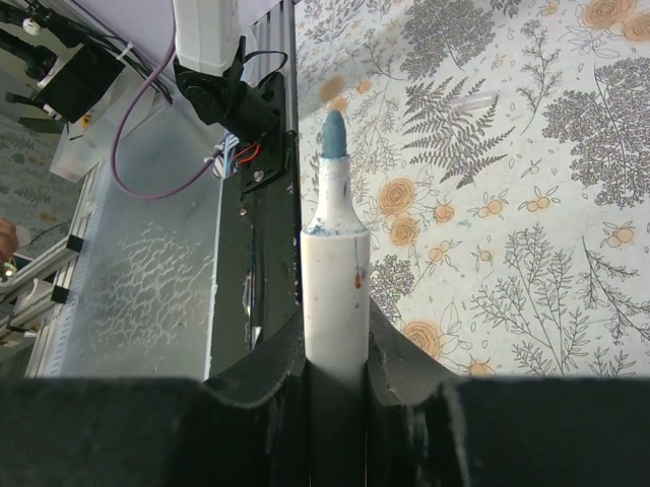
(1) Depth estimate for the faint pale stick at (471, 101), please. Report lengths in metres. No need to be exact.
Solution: around 0.40 m
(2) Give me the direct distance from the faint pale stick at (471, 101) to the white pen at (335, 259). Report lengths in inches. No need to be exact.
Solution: around 14 in
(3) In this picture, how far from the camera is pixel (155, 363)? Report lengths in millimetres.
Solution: around 533 mm
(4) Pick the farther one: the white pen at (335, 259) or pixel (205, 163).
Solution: pixel (205, 163)
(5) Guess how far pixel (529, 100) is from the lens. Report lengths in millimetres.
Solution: around 373 mm
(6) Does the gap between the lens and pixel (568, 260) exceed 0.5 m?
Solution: no
